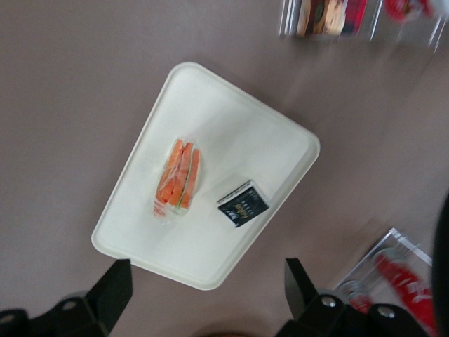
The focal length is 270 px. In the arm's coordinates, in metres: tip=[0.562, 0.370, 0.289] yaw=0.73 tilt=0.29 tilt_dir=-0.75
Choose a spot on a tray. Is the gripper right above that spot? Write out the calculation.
Tray: at (231, 126)
Going straight down, the gripper lands at: (215, 126)
Error right in the image ≈ 0.026 m
Error up in the image ≈ -0.001 m
Image right, in the arm's axes = (cos(yaw), sin(yaw)) = (cos(0.73), sin(0.73)) = (0.745, 0.667)
Image up, in the arm's axes = (-sin(yaw), cos(yaw)) = (-0.667, 0.745)
Move = error right × image right + error up × image up = 0.026 × (0.745, 0.667) + (-0.001) × (-0.667, 0.745) = (0.020, 0.017) m
New position = tip + move = (0.562, 0.370) + (0.020, 0.017) = (0.582, 0.387) m
Distance to move = √(0.020² + 0.017²) = 0.026 m
Lined up (within 0.02 m)? 0.026 ≥ 0.02, so no
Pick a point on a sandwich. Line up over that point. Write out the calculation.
Sandwich: at (178, 178)
Going straight down, the gripper lands at: (215, 126)
Error right in the image ≈ -0.053 m
Error up in the image ≈ -0.053 m
Image right, in the arm's axes = (cos(yaw), sin(yaw)) = (cos(0.73), sin(0.73)) = (0.745, 0.667)
Image up, in the arm's axes = (-sin(yaw), cos(yaw)) = (-0.667, 0.745)
Move = error right × image right + error up × image up = -0.053 × (0.745, 0.667) + (-0.053) × (-0.667, 0.745) = (-0.004, -0.075) m
New position = tip + move = (0.562, 0.370) + (-0.004, -0.075) = (0.558, 0.295) m
Distance to move = √((-0.004)² + (-0.075)²) = 0.075 m
Lined up already (within 0.02 m)? 0.075 ≥ 0.02, so no
